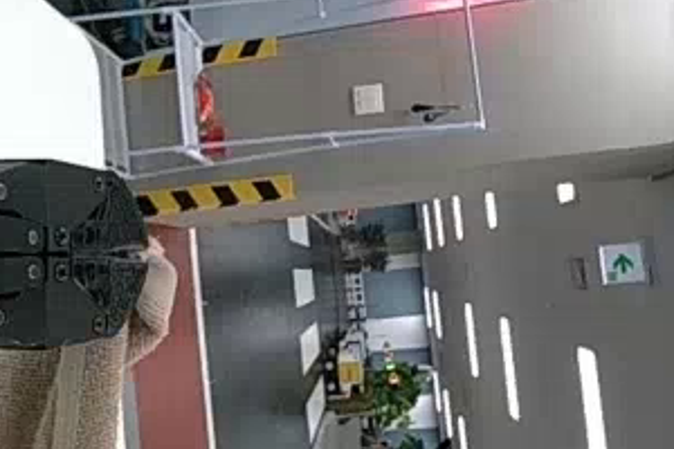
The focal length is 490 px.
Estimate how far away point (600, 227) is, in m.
3.340
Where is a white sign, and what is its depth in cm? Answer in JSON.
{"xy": [623, 257], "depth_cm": 274.7}
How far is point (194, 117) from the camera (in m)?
1.883
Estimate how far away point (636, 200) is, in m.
2.838
